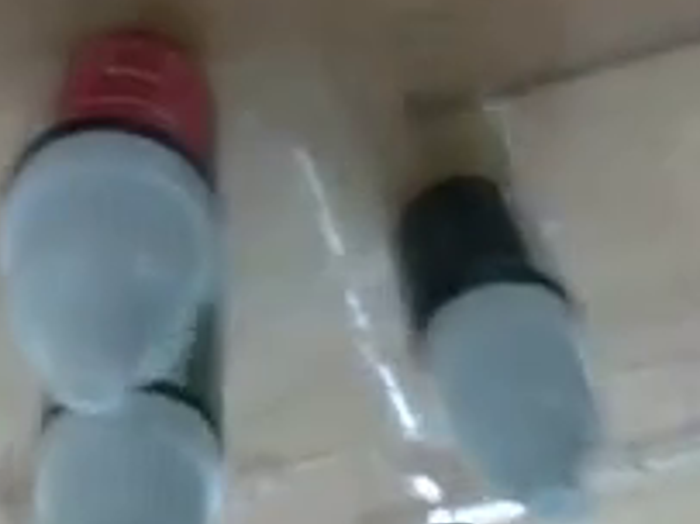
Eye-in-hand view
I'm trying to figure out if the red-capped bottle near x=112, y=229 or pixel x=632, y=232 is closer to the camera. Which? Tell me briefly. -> The red-capped bottle near x=112, y=229, I think.
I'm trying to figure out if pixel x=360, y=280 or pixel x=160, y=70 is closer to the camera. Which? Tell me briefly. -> Pixel x=160, y=70, I think.
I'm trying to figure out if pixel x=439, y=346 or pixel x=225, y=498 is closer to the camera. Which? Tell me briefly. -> Pixel x=439, y=346, I think.
